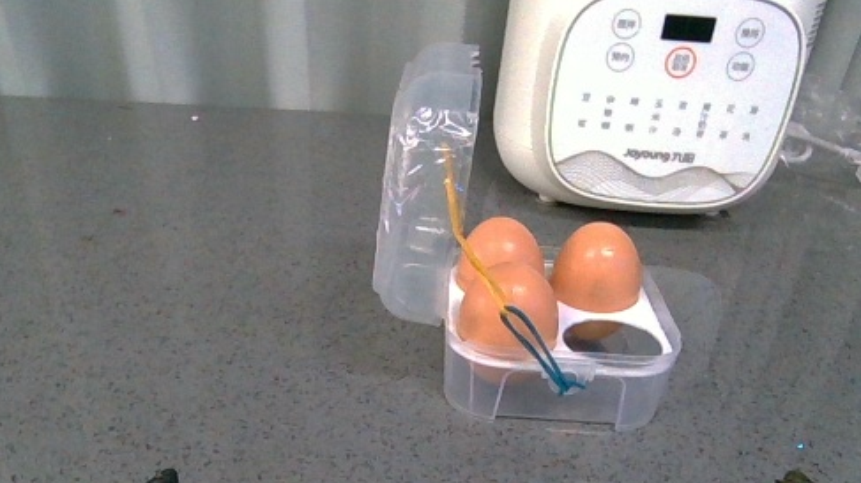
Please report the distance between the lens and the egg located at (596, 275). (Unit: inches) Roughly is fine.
approx. 13 inches
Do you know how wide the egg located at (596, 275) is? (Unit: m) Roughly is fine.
approx. 0.04 metres
